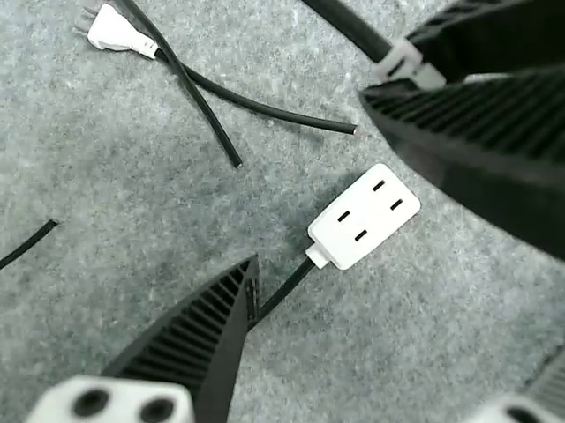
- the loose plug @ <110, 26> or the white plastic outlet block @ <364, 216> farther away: the loose plug
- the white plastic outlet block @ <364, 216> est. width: 2.8 cm
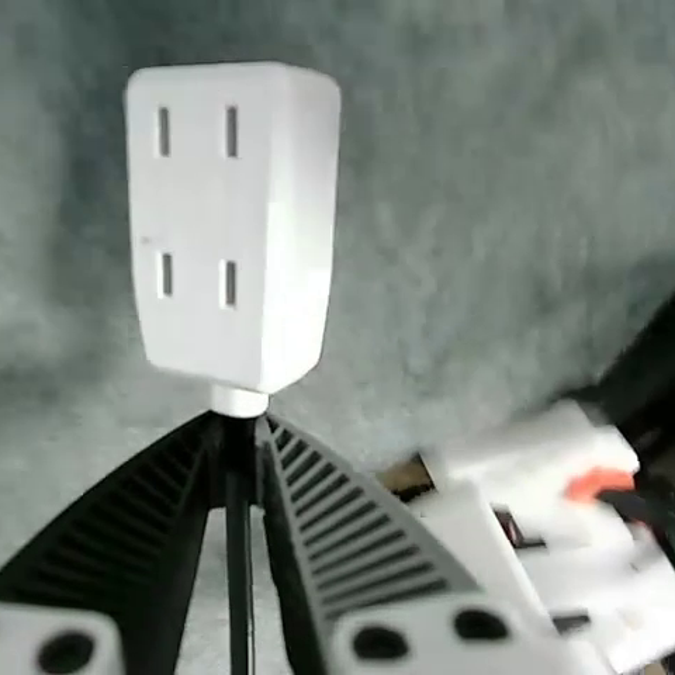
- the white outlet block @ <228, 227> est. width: 3.3 cm
